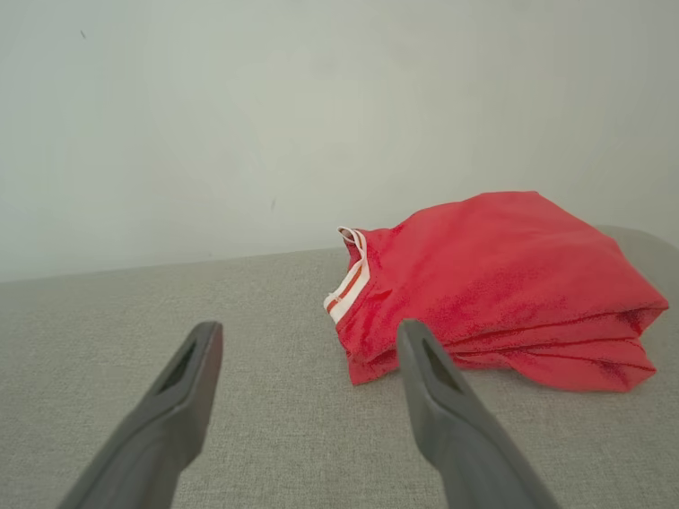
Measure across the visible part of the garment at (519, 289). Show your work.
True size ≈ 19.7 cm
Opposite edges: (340, 284), (660, 294)
Size in pixels = √((660 - 340)² + (294 - 284)²) = 320 px
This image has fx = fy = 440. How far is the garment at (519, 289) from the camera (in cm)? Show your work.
Depth = focal length · true size / size in pixels = 440 · 19.7 / 320 = 27.1 cm
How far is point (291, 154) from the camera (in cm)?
57.6
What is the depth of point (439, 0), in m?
0.465
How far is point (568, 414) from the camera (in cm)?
26.6
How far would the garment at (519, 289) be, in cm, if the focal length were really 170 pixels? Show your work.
Depth = focal length · true size / size in pixels = 170 · 19.7 / 320 = 10.5 cm
